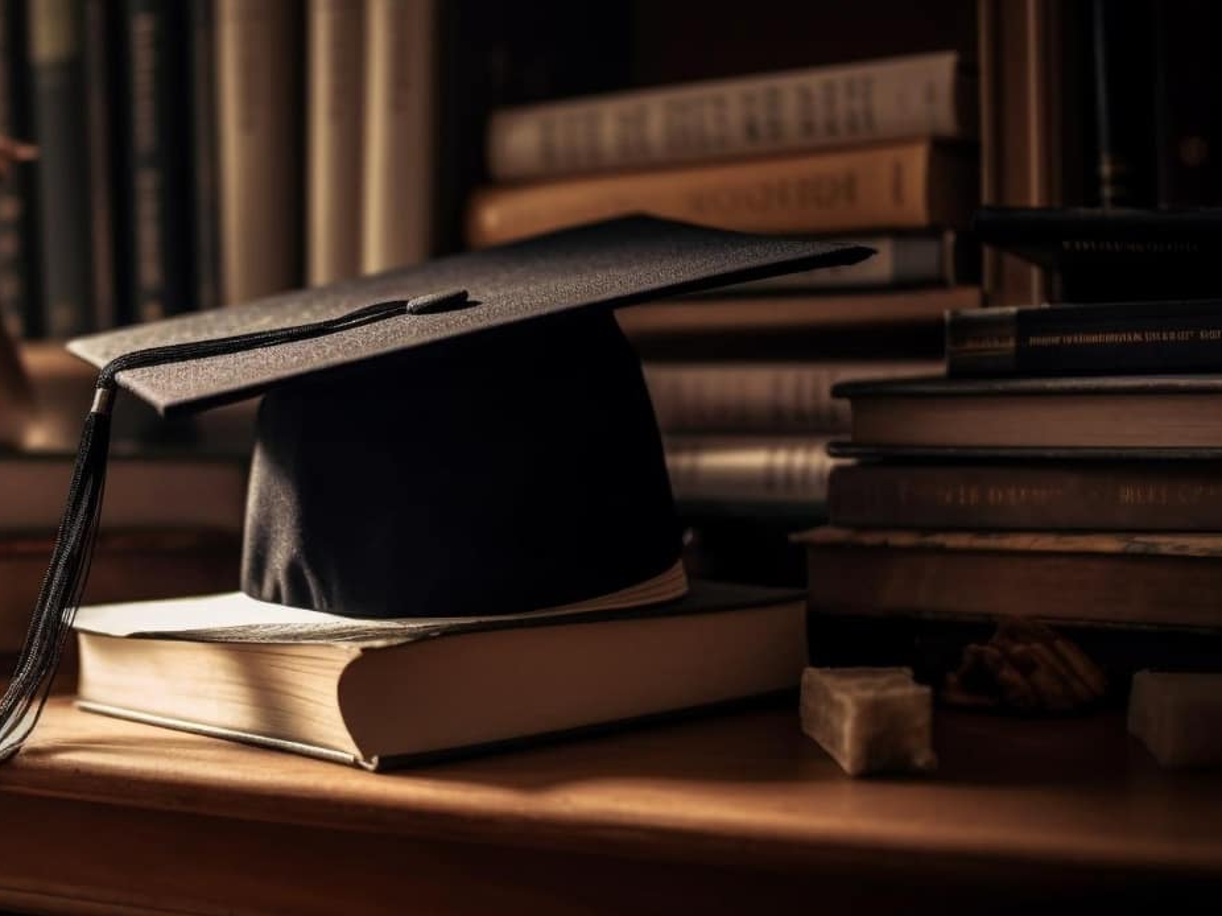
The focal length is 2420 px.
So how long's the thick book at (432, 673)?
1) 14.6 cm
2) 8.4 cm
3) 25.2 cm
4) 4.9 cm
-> 3
